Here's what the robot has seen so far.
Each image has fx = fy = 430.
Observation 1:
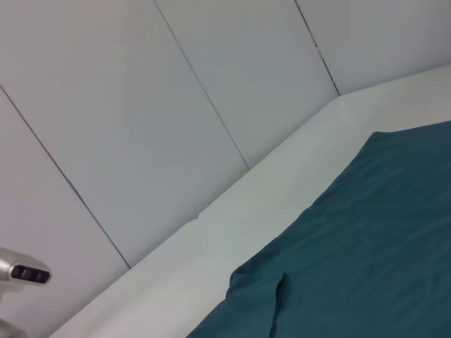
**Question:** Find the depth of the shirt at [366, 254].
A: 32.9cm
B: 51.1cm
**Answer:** B: 51.1cm

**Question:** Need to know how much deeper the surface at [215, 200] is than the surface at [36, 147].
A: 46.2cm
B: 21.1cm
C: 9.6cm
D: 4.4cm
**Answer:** B: 21.1cm

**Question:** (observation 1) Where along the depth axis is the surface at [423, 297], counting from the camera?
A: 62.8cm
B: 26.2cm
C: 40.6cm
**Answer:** C: 40.6cm

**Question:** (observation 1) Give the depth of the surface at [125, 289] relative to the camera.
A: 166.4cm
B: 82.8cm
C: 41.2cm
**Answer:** B: 82.8cm

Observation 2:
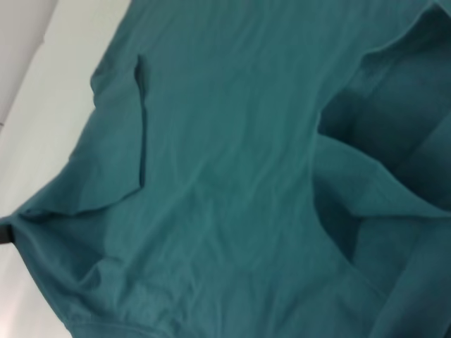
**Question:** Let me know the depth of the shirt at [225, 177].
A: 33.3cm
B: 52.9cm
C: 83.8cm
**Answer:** A: 33.3cm

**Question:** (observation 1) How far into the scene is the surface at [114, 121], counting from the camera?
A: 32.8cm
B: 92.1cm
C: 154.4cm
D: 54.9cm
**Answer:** B: 92.1cm

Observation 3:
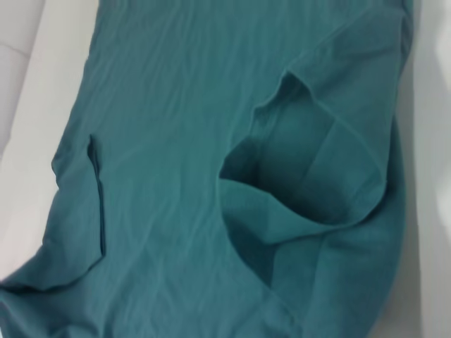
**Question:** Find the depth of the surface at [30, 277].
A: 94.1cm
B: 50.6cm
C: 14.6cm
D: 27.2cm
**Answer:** B: 50.6cm

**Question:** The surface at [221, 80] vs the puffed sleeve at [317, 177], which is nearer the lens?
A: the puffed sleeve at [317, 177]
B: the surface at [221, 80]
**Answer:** A: the puffed sleeve at [317, 177]

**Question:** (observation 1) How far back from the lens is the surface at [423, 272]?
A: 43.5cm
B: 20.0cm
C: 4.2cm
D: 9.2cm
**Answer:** A: 43.5cm

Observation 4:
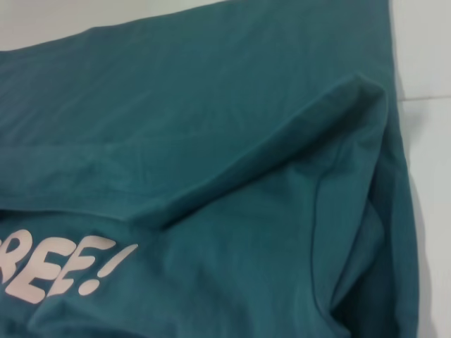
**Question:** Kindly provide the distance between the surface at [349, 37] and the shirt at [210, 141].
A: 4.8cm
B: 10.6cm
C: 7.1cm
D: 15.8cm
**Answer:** D: 15.8cm

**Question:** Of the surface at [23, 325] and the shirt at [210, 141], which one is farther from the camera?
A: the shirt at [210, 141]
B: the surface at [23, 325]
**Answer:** A: the shirt at [210, 141]

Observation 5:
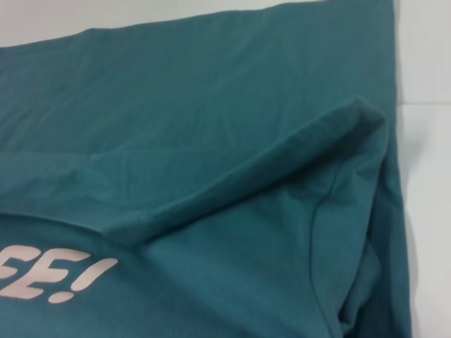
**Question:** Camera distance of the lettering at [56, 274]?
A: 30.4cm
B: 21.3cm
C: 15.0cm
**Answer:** A: 30.4cm

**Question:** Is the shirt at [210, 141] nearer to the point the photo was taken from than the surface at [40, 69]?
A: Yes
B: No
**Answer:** A: Yes

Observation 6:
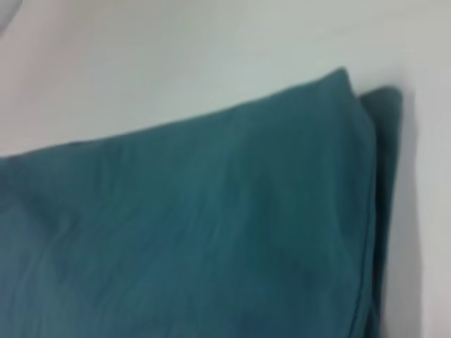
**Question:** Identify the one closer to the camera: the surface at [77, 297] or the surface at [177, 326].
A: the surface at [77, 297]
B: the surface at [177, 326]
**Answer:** B: the surface at [177, 326]

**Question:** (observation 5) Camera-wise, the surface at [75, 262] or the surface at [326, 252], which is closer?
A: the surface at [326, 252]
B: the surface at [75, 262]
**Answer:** A: the surface at [326, 252]

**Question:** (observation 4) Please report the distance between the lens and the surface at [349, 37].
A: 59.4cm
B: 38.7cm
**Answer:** B: 38.7cm

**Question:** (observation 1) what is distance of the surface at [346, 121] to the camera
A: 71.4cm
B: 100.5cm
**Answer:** B: 100.5cm

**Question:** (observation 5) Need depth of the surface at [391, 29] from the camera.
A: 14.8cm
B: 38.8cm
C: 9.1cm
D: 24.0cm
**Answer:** B: 38.8cm

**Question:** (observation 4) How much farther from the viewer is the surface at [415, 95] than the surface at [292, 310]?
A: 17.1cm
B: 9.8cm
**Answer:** B: 9.8cm

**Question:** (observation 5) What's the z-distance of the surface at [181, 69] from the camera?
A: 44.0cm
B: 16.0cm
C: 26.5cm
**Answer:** A: 44.0cm

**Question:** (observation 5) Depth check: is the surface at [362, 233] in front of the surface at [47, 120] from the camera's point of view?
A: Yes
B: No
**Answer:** A: Yes

